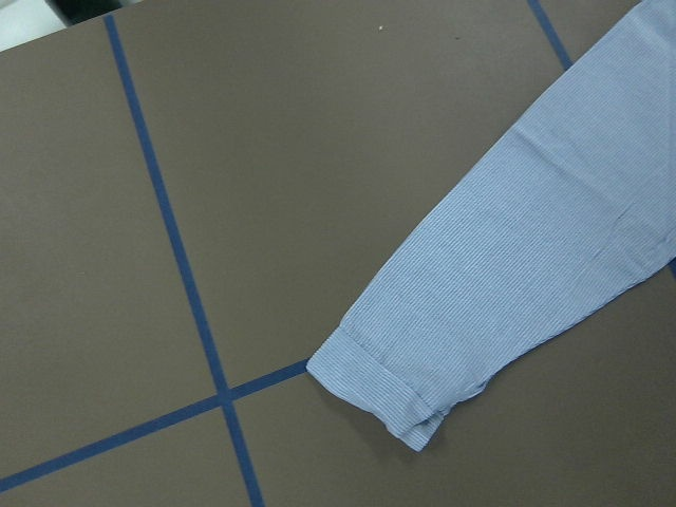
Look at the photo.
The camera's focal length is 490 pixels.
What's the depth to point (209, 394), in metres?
0.415

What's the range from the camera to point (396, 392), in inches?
15.7

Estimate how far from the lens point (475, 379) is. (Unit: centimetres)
40.6

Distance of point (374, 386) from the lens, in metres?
0.403

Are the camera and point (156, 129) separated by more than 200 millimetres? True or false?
true

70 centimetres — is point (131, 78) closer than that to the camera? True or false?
true

